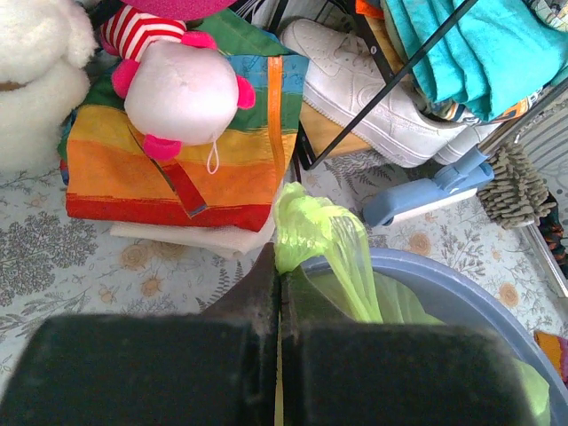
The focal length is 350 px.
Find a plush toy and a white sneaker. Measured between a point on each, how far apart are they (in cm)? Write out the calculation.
Plush toy: pixel (182, 90), depth ≈ 35.0 cm
White sneaker: pixel (343, 79), depth ≈ 46.9 cm
Gap in the image plane ≈ 19.5 cm
Depth gap = 46.9 - 35.0 = 11.9 cm
Distance = √(gap in the image plane² + depth gap²) = √(19.5² + 11.9²) = 22.8 cm
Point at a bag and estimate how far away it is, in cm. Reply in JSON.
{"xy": [117, 184], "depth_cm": 35.6}
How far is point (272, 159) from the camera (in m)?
0.436
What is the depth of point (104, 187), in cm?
35.2
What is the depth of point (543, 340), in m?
0.561
